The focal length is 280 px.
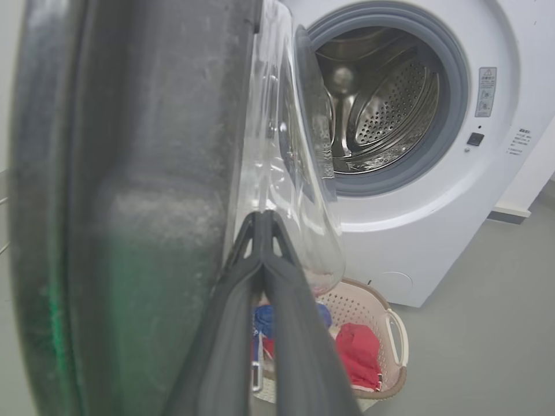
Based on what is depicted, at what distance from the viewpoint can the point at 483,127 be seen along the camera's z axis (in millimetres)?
491

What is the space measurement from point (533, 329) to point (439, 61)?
0.821 meters

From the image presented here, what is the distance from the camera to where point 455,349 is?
27.69 inches

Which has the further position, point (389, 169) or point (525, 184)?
point (525, 184)

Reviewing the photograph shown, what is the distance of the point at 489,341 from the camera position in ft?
2.426

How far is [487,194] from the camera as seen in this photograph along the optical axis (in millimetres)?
543

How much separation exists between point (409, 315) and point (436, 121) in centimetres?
52.1

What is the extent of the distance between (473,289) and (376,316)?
49.6 centimetres

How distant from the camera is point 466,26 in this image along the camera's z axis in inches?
16.16

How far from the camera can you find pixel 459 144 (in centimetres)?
51.5

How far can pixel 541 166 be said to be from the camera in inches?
43.76

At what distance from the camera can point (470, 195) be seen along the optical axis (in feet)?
1.801

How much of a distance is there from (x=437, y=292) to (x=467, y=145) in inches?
20.34

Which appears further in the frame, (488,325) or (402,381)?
(488,325)

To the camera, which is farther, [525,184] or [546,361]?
[525,184]

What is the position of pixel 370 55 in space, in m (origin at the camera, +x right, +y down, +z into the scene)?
(0.259, -0.424, 0.772)

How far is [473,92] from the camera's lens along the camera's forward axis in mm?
462

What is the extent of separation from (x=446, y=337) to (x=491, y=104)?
0.578 meters

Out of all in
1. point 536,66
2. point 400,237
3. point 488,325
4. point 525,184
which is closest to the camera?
point 536,66

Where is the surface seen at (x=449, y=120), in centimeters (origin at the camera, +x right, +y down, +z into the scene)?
(30.3, -15.5, 49.2)

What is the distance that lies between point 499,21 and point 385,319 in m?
0.544

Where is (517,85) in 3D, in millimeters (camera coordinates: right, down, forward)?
(383, -197, 435)

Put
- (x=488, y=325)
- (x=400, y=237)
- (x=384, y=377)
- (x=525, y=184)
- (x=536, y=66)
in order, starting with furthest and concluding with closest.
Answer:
(x=525, y=184) → (x=488, y=325) → (x=400, y=237) → (x=384, y=377) → (x=536, y=66)
